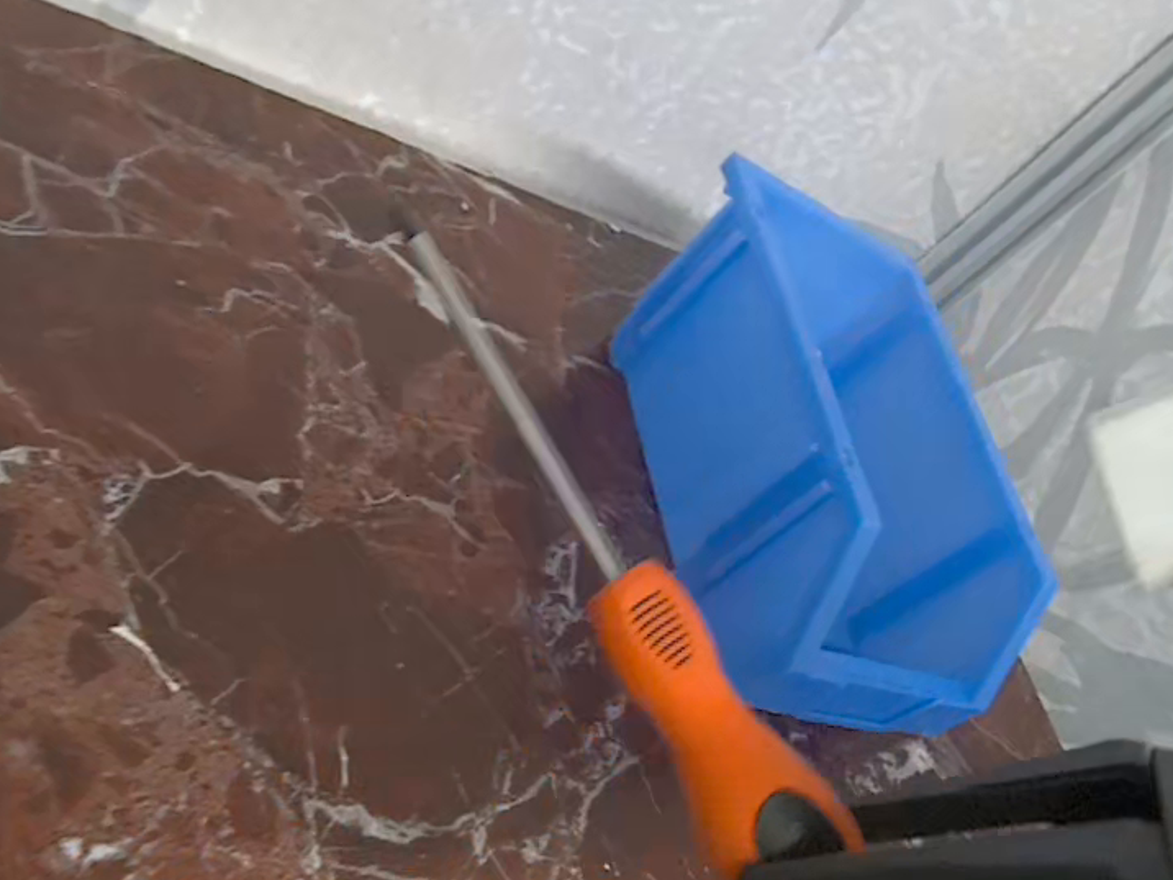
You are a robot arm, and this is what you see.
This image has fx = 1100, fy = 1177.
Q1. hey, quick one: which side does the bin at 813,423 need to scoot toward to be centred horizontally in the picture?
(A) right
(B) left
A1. B

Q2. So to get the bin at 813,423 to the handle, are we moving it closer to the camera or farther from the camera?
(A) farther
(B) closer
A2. B

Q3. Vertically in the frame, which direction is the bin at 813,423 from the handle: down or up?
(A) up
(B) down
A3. A

